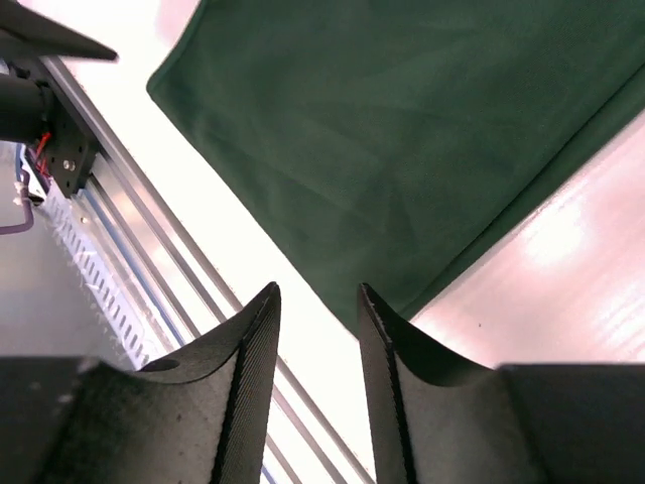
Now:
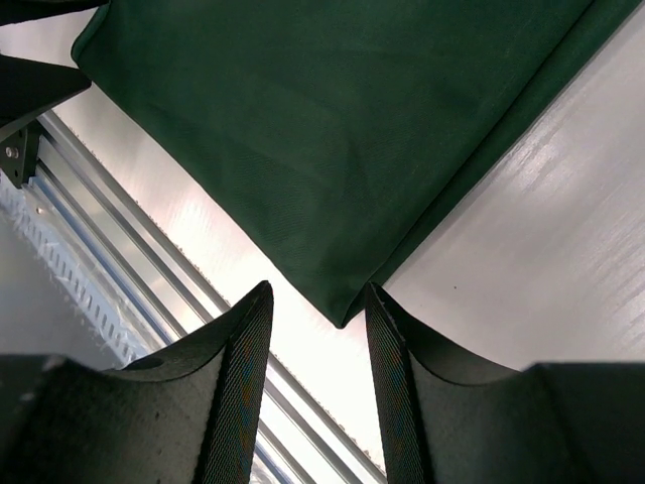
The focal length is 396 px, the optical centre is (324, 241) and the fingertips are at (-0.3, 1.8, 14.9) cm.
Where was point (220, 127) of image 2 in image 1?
[274, 162]
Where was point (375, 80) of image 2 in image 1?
[422, 136]
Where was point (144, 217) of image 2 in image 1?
[186, 236]
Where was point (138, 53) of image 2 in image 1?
[209, 91]
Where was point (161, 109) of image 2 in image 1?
[222, 141]
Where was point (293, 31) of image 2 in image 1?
[352, 88]
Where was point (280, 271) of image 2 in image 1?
[316, 295]
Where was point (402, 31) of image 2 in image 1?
[450, 98]
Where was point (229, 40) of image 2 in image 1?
[293, 89]
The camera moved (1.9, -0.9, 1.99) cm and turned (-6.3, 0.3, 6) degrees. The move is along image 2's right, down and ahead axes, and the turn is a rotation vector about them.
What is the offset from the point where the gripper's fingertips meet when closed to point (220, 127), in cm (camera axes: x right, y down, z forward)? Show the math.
In image 1: (274, 162)
Lens distortion: small
Corrected for the turn = (274, 162) rotated by (6.3, -0.3, -6) degrees = (260, 122)
Disparity in x = 260 − 220 = 40 px
Pixels from centre = 260 − 324 = -64 px
Depth = (focal length × move right − pixels from centre × move ahead) / disparity = (396 × 1.9 − (-64) × 1.99) / 40 = (752.4 − (-127.36)) / 40 = 879.76 / 40 = 22.0 cm
Right of the camera = (x − centre x) × depth / focal length = (220 − 324) × 22.0 / 396 = -5.8 cm
Down from the camera = (y − centre y) × depth / focal length = (127 − 241) × 22.0 / 396 = -6.3 cm
Offset = (right, down, depth) − fingertips = (-5.8, -6.3, 22.0) − (-0.3, 1.8, 14.9) = (-5.5, -8.1, 7.1) cm
Would the fingertips close on that exact spot? no
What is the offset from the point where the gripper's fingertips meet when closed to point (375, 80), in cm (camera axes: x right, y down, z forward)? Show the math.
In image 1: (422, 136)
Lens distortion: small
Corrected for the turn = (422, 136) rotated by (6.3, -0.3, -6) degrees = (409, 78)
Disparity in x = 409 − 375 = 34 px
Pixels from centre = 409 − 324 = 85 px
Depth = (focal length × move right − pixels from centre × move ahead) / disparity = (396 × 1.9 − 85 × 1.99) / 34 = (752.4 − 169.15) / 34 = 583.25 / 34 = 17.2 cm
Right of the camera = (x − centre x) × depth / focal length = (375 − 324) × 17.2 / 396 = 2.2 cm
Down from the camera = (y − centre y) × depth / focal length = (80 − 241) × 17.2 / 396 = -7.0 cm
Offset = (right, down, depth) − fingertips = (2.2, -7.0, 17.2) − (-0.3, 1.8, 14.9) = (2.5, -8.8, 2.3) cm
Would the fingertips close on that exact spot? no
